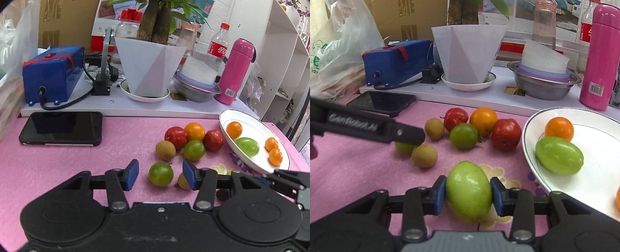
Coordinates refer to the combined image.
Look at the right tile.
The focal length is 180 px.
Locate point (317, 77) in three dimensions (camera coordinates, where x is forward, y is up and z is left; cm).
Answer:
(27.7, 10.4, 29.7)

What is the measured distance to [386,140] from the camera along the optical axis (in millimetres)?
122

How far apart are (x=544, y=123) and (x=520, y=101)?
8.8 centimetres

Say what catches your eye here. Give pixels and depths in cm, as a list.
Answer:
- white plate [598, 175]: 16.8 cm

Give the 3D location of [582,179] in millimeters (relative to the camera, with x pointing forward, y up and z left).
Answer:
(167, -56, -128)

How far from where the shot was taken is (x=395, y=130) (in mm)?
127

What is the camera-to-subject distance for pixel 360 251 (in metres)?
0.04

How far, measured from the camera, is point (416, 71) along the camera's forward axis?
44.5cm

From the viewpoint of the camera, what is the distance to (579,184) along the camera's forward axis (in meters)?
0.16

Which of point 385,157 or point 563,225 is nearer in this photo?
point 563,225

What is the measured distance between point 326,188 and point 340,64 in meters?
0.28

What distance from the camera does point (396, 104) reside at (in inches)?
12.45

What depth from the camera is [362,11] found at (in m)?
0.29

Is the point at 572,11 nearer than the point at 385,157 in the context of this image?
No

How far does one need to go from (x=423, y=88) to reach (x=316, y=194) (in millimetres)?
274

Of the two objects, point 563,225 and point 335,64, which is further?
point 335,64

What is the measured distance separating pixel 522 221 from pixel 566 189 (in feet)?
0.41

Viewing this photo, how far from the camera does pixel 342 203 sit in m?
0.15
